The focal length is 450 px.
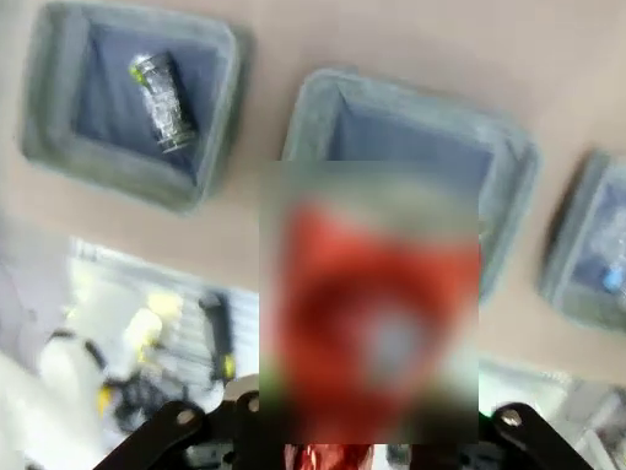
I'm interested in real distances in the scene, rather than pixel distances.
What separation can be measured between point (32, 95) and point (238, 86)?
0.291 metres

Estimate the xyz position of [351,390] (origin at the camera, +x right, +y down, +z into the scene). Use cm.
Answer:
(1.0, 3.9, 10.6)

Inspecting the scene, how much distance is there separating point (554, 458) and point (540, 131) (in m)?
0.559

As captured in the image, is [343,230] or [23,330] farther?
[23,330]

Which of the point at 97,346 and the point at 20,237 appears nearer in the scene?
the point at 97,346

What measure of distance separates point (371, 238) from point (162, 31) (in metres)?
0.507

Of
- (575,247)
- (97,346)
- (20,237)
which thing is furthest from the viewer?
(20,237)

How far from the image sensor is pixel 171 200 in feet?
1.763

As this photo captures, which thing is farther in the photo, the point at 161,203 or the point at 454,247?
the point at 161,203

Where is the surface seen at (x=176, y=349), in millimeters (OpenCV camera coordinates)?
(-253, 210, 780)

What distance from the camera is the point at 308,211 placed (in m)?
0.109

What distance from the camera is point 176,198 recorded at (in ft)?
1.790

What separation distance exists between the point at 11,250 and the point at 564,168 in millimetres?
1763

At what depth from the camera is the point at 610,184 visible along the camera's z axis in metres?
0.495

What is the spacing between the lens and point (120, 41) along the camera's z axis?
0.494 m

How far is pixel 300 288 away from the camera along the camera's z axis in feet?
0.352

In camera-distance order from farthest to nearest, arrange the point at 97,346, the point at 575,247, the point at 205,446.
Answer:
the point at 97,346, the point at 575,247, the point at 205,446

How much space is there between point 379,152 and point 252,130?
0.539 feet

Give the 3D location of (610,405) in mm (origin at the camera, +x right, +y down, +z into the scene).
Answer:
(1314, 744, 1557)

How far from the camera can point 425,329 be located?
0.107 metres

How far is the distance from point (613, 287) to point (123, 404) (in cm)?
91.3

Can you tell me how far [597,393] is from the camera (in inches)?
65.13

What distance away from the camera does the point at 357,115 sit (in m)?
0.541
